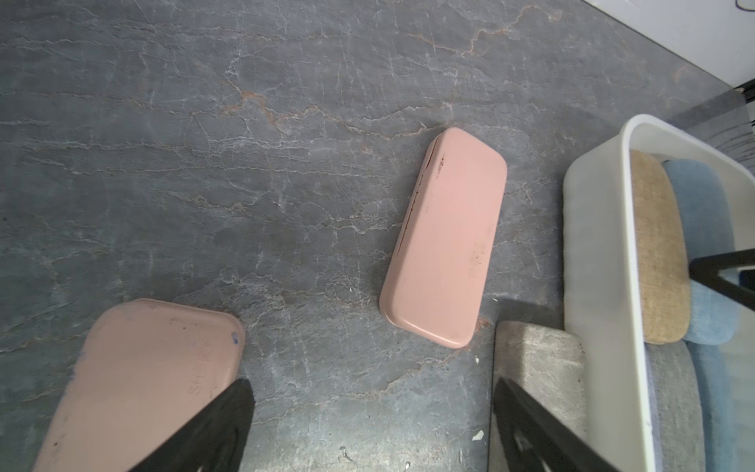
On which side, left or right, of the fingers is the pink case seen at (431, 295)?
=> right
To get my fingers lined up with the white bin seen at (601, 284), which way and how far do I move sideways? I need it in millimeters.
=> right: 192
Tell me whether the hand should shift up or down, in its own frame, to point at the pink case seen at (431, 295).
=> down
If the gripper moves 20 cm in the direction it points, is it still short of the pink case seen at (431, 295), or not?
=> Nope.
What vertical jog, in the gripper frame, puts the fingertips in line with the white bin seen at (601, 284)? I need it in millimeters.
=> down: 45
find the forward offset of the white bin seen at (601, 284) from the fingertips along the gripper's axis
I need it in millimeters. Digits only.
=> 120
